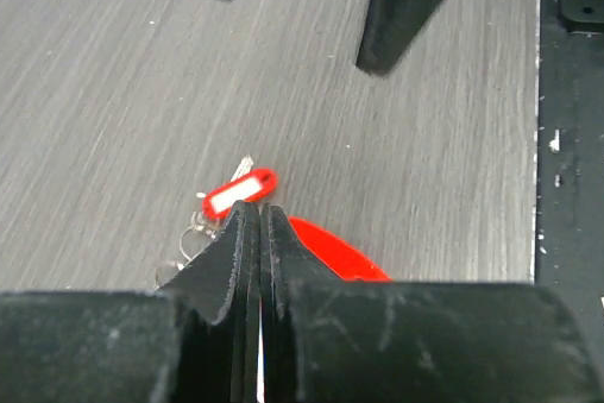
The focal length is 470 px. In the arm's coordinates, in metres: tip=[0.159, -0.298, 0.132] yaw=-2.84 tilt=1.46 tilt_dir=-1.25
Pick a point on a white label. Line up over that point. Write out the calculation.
White label: at (240, 190)
Where the gripper would land: (308, 310)
Offset right in the picture ≈ -0.036 m
Offset up in the picture ≈ 0.070 m
Picture right, in the arm's axes = (cos(yaw), sin(yaw)) = (cos(-2.84), sin(-2.84)) = (-0.955, -0.297)
Picture up, in the arm's axes = (-sin(yaw), cos(yaw)) = (0.297, -0.955)
Move = offset right * picture right + offset up * picture up = -0.036 * (-0.955, -0.297) + 0.070 * (0.297, -0.955) = (0.055, -0.056) m
Target = tip + move = (0.159, -0.298) + (0.055, -0.056) = (0.214, -0.354) m
Length of the move = sqrt(0.055^2 + (-0.056)^2) = 0.078 m
Lined up before moving (within 0.02 m)? 0.078 >= 0.02, so no
